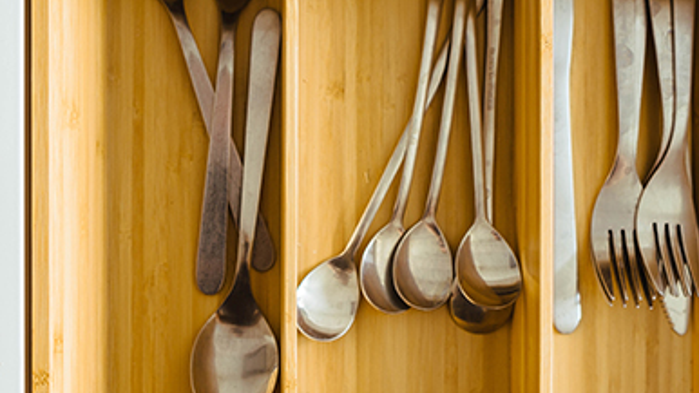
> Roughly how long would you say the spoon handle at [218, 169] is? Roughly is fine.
Approx. 13 centimeters.
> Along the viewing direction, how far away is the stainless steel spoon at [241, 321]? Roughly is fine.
Approx. 48 centimeters.
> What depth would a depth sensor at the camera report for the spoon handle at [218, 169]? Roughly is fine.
Approx. 48 centimeters.
